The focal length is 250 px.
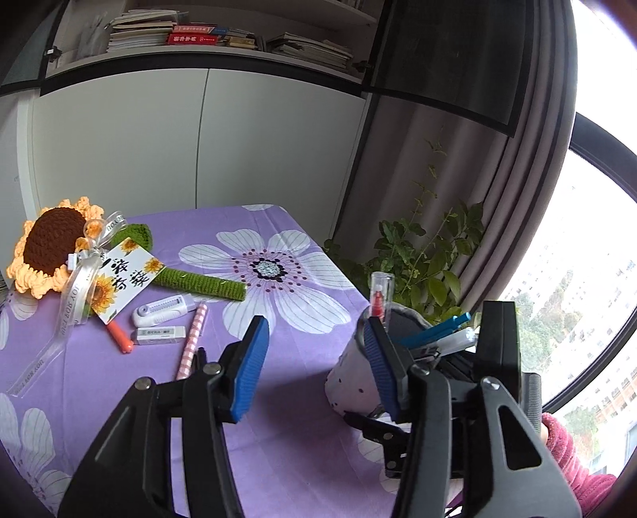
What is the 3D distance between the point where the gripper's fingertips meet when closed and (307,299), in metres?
0.189

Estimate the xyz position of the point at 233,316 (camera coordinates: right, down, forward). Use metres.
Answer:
(-0.100, 0.065, 0.264)

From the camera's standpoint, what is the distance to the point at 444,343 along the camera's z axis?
5.70 inches

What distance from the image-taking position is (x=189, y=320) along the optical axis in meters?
0.240

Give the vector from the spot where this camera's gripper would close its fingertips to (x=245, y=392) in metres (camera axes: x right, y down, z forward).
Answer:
(-0.027, 0.013, -0.054)

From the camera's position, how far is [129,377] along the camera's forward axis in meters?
0.161

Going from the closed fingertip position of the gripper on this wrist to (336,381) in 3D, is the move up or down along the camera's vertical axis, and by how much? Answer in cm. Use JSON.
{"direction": "down", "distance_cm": 6.8}

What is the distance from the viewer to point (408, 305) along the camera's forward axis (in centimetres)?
60.1

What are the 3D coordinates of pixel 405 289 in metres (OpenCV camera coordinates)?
(0.220, 0.075, 0.595)

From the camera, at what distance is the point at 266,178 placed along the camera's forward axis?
2.314 ft

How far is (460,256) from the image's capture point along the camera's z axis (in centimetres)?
62.5

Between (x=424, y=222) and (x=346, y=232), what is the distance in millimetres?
394

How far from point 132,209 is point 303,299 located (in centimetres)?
56.5

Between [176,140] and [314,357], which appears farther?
[176,140]

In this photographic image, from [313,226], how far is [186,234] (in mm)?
605

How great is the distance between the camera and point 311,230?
933 mm

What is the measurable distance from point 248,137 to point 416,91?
0.506 metres

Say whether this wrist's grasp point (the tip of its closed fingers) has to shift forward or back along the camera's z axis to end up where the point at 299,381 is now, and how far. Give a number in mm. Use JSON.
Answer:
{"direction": "forward", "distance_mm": 87}

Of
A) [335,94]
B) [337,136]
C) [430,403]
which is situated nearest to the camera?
[430,403]

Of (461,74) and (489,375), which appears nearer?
(489,375)

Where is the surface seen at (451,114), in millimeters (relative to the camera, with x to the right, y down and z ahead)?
(378, -417, 533)

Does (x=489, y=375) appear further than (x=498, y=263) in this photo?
No

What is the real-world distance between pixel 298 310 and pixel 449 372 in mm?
189

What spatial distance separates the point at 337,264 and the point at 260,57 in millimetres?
641

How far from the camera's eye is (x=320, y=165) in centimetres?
77.6

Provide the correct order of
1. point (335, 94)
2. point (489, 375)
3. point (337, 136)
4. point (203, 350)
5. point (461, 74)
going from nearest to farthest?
1. point (489, 375)
2. point (203, 350)
3. point (461, 74)
4. point (335, 94)
5. point (337, 136)

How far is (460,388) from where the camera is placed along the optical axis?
70mm
